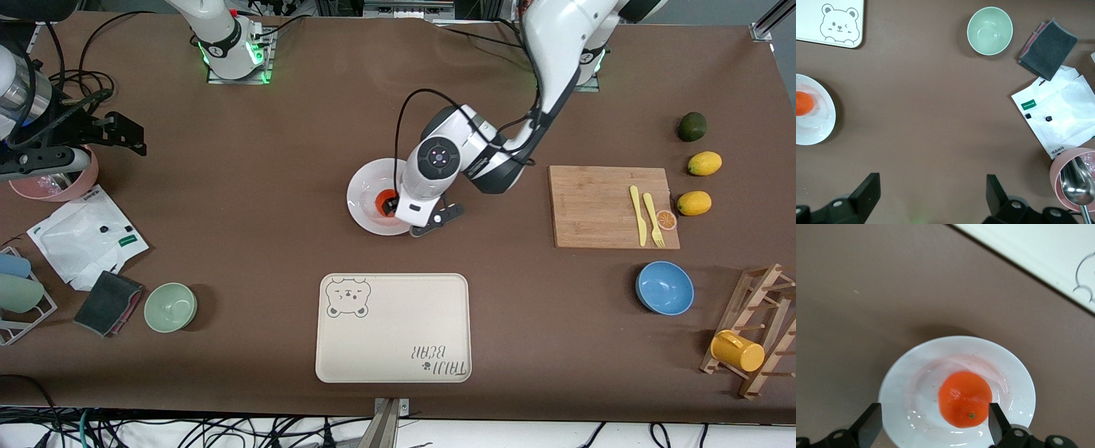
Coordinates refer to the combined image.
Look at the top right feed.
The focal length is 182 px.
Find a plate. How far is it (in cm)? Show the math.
Pixel: (812, 116)
Edge pixels: (816, 81), (816, 143)
Apparent size = 143 − 81 = 62 px
Actual size ≈ 20.0 cm
Distance = focal length × actual size / apparent size = 182 × 20.0 / 62 = 58.7 cm
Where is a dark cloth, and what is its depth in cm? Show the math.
Pixel: (1048, 49)
Edge pixels: (1031, 71), (1061, 27)
Apparent size = √((1061 − 1031)² + (71 − 27)²) = 53 px
Actual size ≈ 14.6 cm
Distance = focal length × actual size / apparent size = 182 × 14.6 / 53 = 50.1 cm
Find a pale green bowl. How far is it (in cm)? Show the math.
Pixel: (990, 31)
Edge pixels: (967, 30), (1012, 30)
Apparent size = 1012 − 967 = 45 px
Actual size ≈ 12.1 cm
Distance = focal length × actual size / apparent size = 182 × 12.1 / 45 = 48.9 cm
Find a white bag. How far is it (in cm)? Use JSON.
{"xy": [1057, 114], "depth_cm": 56.9}
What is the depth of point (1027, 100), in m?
0.55
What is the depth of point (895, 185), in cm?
63.8
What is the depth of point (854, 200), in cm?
11.2
